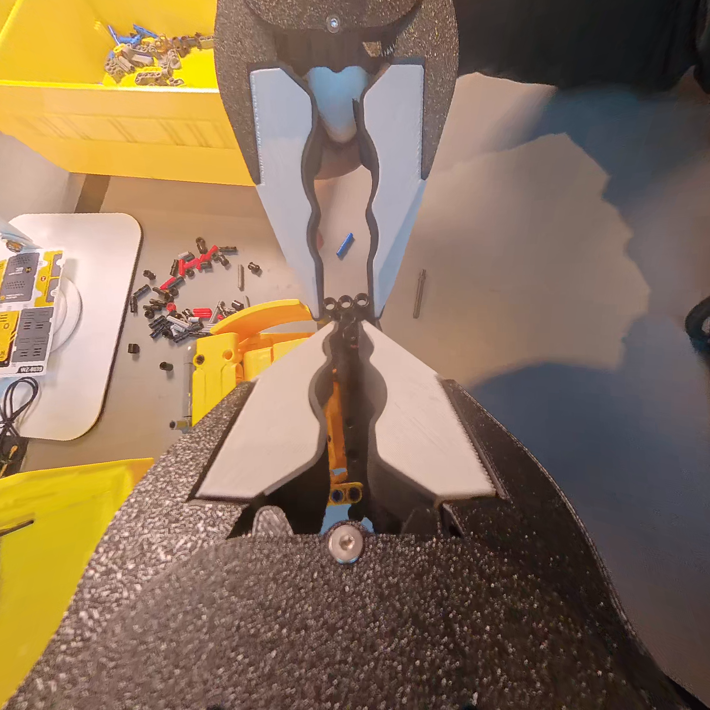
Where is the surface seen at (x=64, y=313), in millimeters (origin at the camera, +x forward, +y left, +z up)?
(284, 277, 40)

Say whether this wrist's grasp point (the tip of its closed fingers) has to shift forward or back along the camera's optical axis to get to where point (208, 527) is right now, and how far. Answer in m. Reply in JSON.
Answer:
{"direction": "back", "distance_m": 0.095}

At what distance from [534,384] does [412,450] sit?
0.677ft

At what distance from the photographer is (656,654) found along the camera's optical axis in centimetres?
19.3

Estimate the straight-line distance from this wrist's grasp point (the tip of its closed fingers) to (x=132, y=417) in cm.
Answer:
23.9

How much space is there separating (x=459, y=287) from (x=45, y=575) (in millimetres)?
417

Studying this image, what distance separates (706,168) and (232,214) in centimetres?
42.7

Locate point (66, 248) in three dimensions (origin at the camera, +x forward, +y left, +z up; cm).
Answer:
(30.6, 29.7, 11.0)

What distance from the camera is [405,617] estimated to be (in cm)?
4.4

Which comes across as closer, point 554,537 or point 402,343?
point 554,537

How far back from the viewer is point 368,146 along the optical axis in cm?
12.8

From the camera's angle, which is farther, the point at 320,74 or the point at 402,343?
the point at 402,343

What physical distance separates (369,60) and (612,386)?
10.35 inches

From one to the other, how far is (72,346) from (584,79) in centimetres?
52.5

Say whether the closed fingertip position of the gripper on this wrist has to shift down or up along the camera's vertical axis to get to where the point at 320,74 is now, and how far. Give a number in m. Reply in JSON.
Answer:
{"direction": "up", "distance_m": 0.110}

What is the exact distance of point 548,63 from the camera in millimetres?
235

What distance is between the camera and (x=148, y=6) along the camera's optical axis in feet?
1.07

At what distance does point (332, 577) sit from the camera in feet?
0.16

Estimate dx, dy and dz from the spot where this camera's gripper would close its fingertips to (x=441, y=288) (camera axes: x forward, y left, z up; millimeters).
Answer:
(107, -76, 43)

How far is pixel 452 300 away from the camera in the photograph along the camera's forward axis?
25.7 centimetres

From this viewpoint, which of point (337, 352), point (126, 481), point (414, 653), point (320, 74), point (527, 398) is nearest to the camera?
point (414, 653)

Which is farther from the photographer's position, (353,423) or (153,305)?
(153,305)

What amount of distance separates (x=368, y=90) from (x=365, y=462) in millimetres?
157

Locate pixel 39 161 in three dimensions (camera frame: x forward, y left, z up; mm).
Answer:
(339, 359, 220)

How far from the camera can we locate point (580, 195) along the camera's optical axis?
26.3 cm

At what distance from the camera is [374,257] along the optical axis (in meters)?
0.14

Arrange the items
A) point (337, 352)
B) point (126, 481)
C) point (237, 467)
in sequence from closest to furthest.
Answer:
1. point (237, 467)
2. point (337, 352)
3. point (126, 481)
